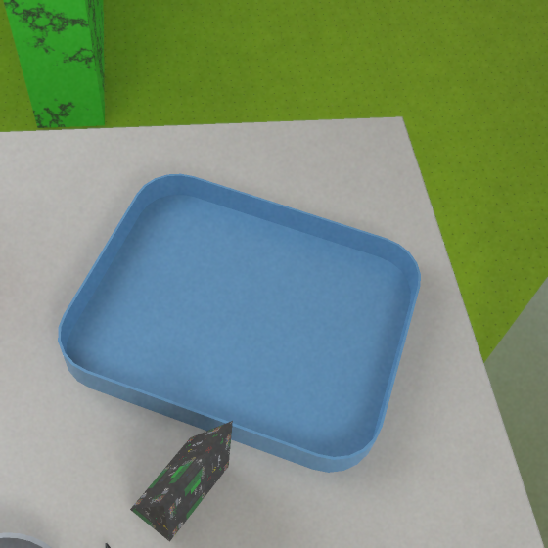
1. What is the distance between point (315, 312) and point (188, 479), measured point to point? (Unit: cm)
20.6 cm.
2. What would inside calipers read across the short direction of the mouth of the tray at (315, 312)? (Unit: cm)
20.0 cm.
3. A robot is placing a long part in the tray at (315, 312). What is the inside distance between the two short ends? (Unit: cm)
24.9 cm.
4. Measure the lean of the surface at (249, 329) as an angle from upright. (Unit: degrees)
90 degrees.
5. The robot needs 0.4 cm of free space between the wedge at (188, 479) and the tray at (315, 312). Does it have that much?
Yes.
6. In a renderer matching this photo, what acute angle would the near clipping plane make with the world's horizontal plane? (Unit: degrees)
34 degrees.
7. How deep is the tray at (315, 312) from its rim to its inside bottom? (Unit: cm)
2.6 cm.
